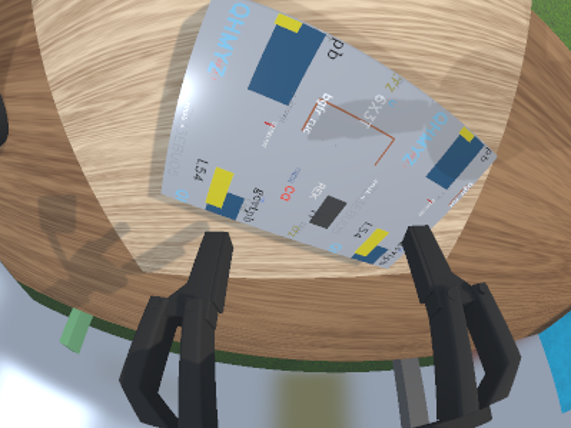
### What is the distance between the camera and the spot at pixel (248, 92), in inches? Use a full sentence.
Seen from the camera, the spot at pixel (248, 92) lies at a depth of 5.5 in.

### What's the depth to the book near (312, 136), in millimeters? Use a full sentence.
The book near (312, 136) has a depth from the camera of 158 mm.

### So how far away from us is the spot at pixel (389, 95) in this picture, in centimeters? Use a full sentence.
The range from the camera to the spot at pixel (389, 95) is 13.6 cm.

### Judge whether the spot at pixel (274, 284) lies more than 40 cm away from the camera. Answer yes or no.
No.

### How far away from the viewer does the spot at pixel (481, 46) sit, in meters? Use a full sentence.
The z-distance from the camera to the spot at pixel (481, 46) is 0.117 m.

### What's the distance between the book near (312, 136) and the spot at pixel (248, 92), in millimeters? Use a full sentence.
Measured in 3D, the distance from the book near (312, 136) to the spot at pixel (248, 92) is 48 mm.

